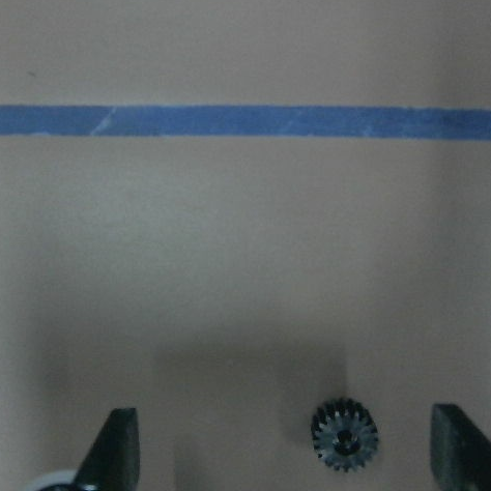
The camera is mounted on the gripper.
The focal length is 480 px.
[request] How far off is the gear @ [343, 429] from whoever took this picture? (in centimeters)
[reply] 16.4 cm.
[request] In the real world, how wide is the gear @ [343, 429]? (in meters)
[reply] 0.022 m.
